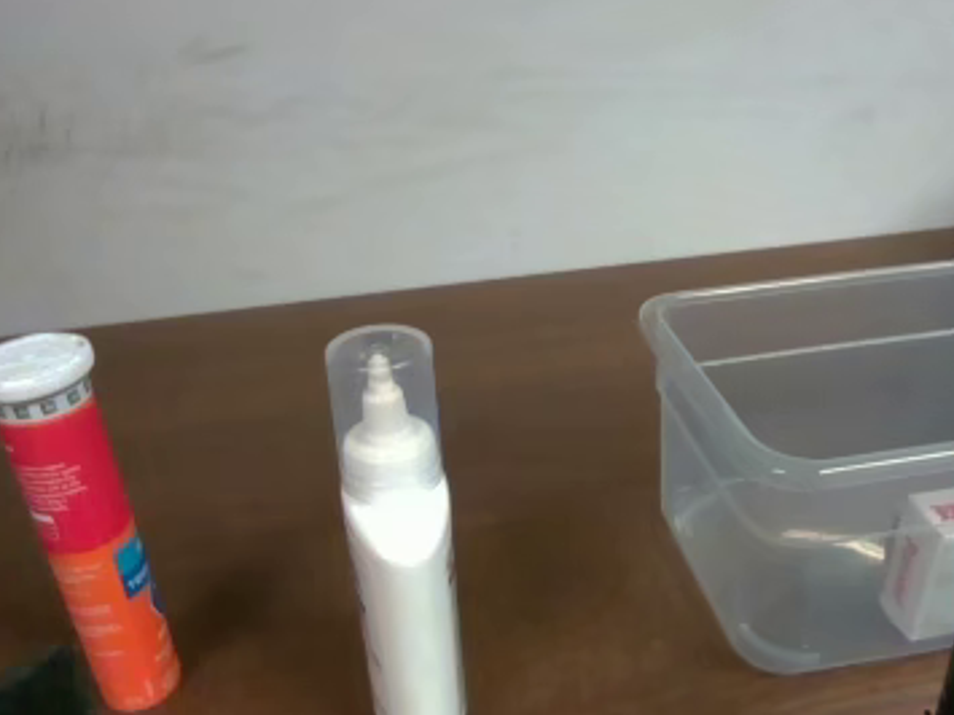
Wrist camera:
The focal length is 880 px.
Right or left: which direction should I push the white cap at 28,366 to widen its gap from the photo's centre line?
Left

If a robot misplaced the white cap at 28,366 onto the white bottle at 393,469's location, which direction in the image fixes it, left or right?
Left

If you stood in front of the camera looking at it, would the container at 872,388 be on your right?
No

